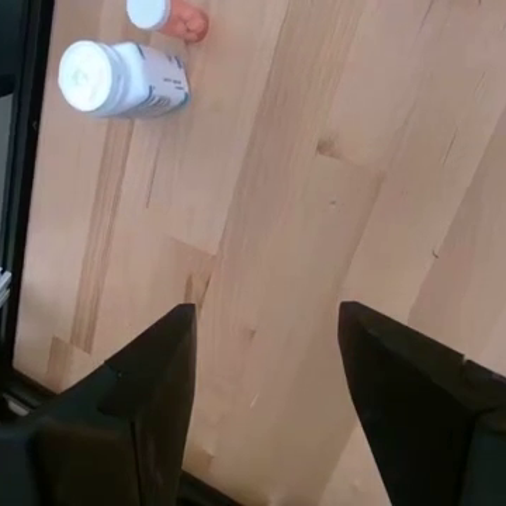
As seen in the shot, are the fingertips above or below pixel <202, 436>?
above

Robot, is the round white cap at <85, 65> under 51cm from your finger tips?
yep

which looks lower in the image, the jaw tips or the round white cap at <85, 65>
the jaw tips

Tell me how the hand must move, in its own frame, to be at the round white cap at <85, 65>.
9.3cm to the left / 6.6cm up / 18.5cm forward

